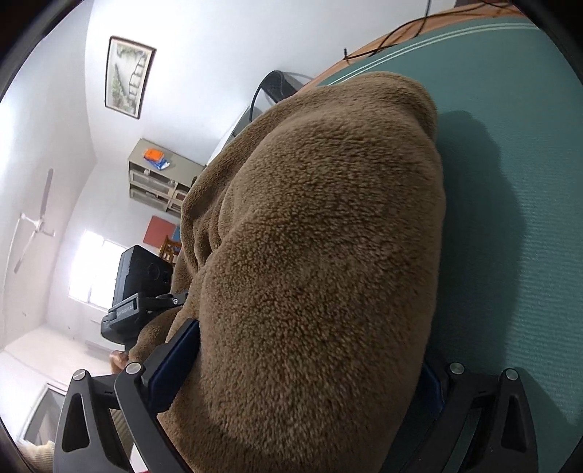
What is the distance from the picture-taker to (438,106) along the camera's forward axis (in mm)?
121

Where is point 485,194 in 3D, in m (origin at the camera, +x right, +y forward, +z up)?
(0.102, 0.086, 0.033)

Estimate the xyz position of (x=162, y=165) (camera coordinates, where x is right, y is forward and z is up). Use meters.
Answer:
(-1.848, 2.558, 1.264)

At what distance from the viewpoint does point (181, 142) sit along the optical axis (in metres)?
2.422

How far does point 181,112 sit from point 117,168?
213.7 centimetres

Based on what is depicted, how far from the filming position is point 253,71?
1434 mm

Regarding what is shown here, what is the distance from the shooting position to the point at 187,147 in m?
2.514

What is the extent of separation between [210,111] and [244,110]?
40.9 centimetres

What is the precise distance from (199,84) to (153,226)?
8.532 feet

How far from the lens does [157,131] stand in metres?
2.212

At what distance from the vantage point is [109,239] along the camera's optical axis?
3.075 meters

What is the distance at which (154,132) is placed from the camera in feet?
7.326

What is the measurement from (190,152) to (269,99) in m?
1.509

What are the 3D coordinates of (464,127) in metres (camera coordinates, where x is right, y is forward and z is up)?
(0.113, 0.101, 0.087)

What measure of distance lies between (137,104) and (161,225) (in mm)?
2152

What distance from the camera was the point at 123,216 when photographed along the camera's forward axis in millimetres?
3213

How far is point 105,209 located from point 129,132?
5.374 feet

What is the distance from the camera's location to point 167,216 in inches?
140.06
